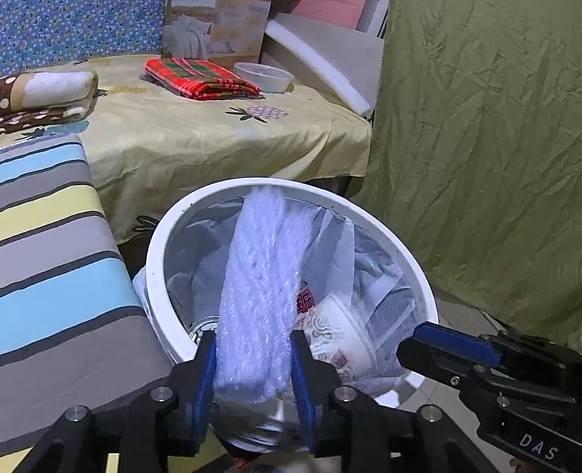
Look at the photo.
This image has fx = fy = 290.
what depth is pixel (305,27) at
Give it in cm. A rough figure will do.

Roughly 99 cm

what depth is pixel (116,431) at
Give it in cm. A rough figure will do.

Roughly 5 cm

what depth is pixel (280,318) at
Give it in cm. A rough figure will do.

Roughly 11 cm

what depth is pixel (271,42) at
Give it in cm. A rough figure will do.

Roughly 110 cm

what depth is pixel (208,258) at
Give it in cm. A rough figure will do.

Roughly 28 cm

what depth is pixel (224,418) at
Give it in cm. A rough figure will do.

Roughly 14 cm

